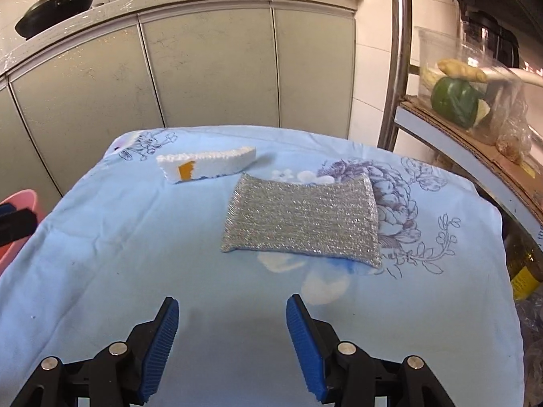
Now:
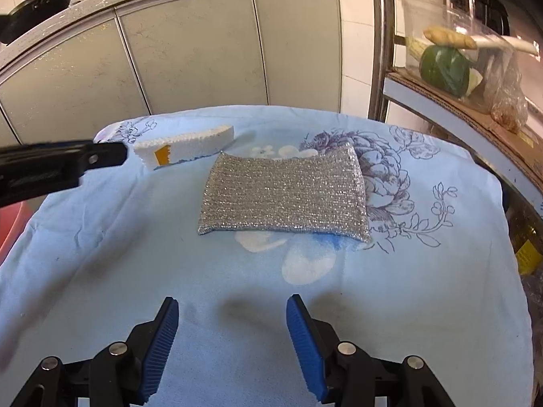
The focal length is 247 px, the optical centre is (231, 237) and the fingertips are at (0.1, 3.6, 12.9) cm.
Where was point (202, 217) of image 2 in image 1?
[226, 235]
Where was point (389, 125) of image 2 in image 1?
[400, 156]
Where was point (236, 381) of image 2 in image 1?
[257, 393]
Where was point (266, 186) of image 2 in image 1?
[287, 210]
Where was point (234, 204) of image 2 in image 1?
[257, 225]
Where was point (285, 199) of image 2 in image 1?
[305, 223]
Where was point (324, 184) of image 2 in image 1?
[341, 211]
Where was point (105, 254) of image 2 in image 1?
[125, 263]
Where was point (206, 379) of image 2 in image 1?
[228, 390]
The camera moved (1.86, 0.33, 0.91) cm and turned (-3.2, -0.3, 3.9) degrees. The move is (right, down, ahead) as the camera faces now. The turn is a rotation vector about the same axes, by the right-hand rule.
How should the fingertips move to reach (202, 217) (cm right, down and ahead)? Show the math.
Match in image 1: (226, 235)
Lens distortion: small
Without the rotation = (226, 235) rotated by (3.2, 0.3, -3.9) degrees = (227, 221)
Disparity in x = 227 - 202 = 25 px
Pixels from centre = 227 - 231 = -4 px
Depth = (focal length * move right - pixels from centre * move ahead) / disparity = (247 * 1.86 - (-4) * 0.91) / 25 = (459.42 - (-3.64)) / 25 = 463.06 / 25 = 18.5 cm
Right of the camera = (x - centre x) * depth / focal length = (202 - 231) * 18.5 / 247 = -2.2 cm
Down from the camera = (y - centre y) * depth / focal length = (217 - 237) * 18.5 / 247 = -1.5 cm
From the fingertips = (right, down, depth) - fingertips = (-2.2, -1.5, 18.5) - (0.1, 3.6, 12.9) = (-2.3, -5.1, 5.6) cm
Is that point where the fingertips would close? no
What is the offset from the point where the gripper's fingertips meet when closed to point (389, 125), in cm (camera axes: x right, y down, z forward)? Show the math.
Match in image 1: (400, 156)
Lens distortion: too large to triangulate
Estimated depth: about 21.6 cm
Right of the camera: about 17.7 cm
Down from the camera: about -12.6 cm
From the fingertips = (right, down, depth) - fingertips = (17.7, -12.6, 21.6) - (0.1, 3.6, 12.9) = (17.6, -16.2, 8.7) cm
Is that point where the fingertips would close? no
